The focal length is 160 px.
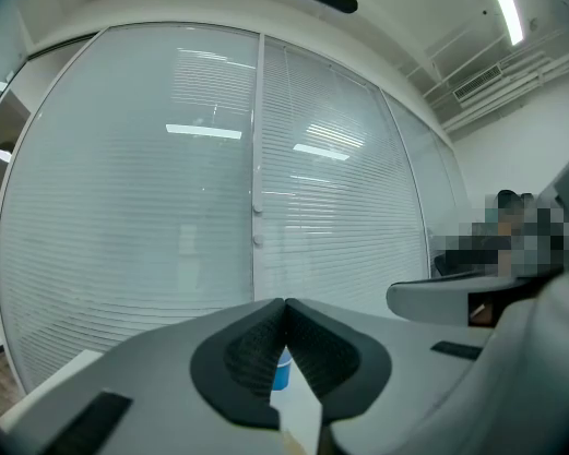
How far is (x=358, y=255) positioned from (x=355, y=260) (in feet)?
0.086

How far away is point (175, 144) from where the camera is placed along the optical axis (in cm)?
42.4

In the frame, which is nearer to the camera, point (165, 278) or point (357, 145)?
point (165, 278)

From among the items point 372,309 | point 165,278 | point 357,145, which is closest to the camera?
point 165,278

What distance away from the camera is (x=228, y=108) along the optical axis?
1.653 feet

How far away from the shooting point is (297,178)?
0.579 metres

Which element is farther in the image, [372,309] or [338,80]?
[338,80]

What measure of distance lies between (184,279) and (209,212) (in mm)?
204

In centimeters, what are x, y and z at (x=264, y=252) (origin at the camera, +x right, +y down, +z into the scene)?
(-6.0, 7.7, 50.0)

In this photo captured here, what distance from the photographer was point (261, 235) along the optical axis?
18.89 inches

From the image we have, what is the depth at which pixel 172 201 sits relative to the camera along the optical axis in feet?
1.352

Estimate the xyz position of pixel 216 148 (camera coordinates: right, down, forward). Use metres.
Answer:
(-0.221, -0.254, 0.476)

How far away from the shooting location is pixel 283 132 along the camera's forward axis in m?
0.581

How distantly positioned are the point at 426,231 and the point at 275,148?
1104 millimetres

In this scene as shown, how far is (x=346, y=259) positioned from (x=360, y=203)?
0.262 metres

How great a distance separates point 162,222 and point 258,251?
0.287m

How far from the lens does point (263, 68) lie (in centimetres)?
59.6

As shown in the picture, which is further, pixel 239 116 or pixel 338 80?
pixel 338 80

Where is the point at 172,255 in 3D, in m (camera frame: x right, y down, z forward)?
(-0.307, 0.083, 0.400)

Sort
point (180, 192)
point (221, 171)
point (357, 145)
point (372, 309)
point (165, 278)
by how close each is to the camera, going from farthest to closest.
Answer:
1. point (357, 145)
2. point (372, 309)
3. point (221, 171)
4. point (180, 192)
5. point (165, 278)

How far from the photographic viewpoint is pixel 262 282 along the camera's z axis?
1.525 feet

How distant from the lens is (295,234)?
21.71 inches

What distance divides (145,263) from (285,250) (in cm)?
41.4
